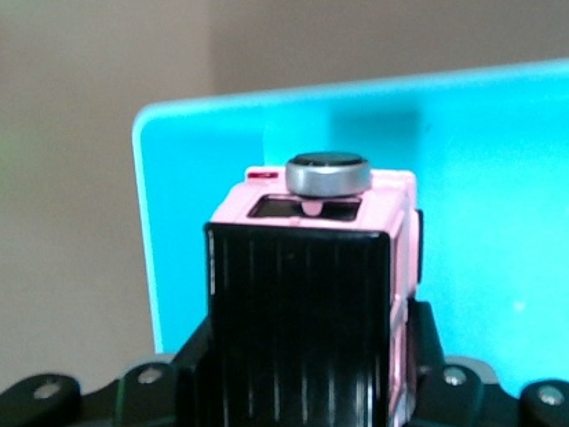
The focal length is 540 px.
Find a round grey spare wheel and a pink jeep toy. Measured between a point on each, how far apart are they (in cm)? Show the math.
Round grey spare wheel: at (328, 174), depth ≈ 13.2 cm
Pink jeep toy: at (316, 314), depth ≈ 12.1 cm
Gap across the image ≈ 3.1 cm
Depth gap = 13.2 - 12.1 = 1.1 cm
Distance = √(gap across the image² + depth gap²) = √(3.1² + 1.1²) = 3.3 cm
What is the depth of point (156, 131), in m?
0.247
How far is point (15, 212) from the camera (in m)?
0.421
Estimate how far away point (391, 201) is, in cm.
13.3
